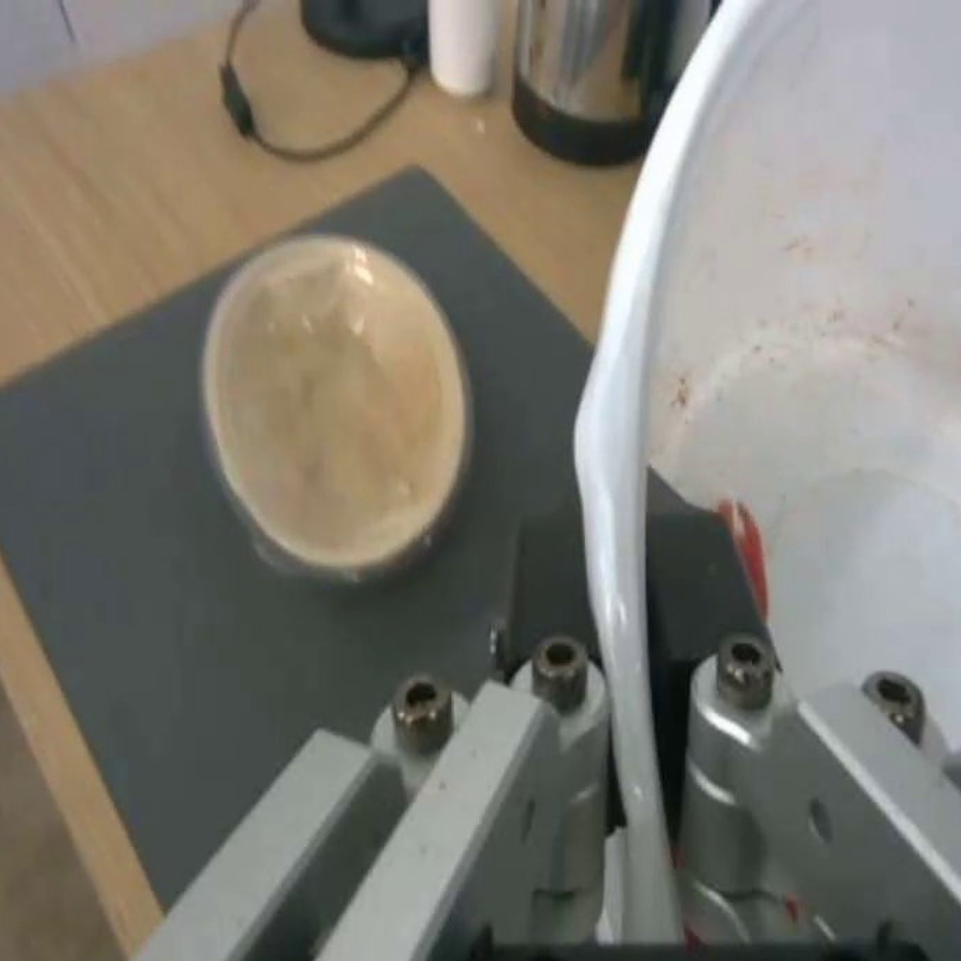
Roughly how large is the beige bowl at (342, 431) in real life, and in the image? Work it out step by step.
Physical size: about 21.6 cm
Edge pixels: (304, 238), (371, 573)
Apparent size = sqrt((371 - 304)^2 + (573 - 238)^2) = 342 px
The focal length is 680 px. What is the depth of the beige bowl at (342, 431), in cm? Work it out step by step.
Depth = focal length * physical size / apparent size = 680 * 21.6 / 342 = 42.9 cm
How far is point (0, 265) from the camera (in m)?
0.517
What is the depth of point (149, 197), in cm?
57.6
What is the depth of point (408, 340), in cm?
46.3
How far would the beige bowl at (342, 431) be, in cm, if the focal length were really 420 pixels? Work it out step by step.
Depth = focal length * physical size / apparent size = 420 * 21.6 / 342 = 26.5 cm
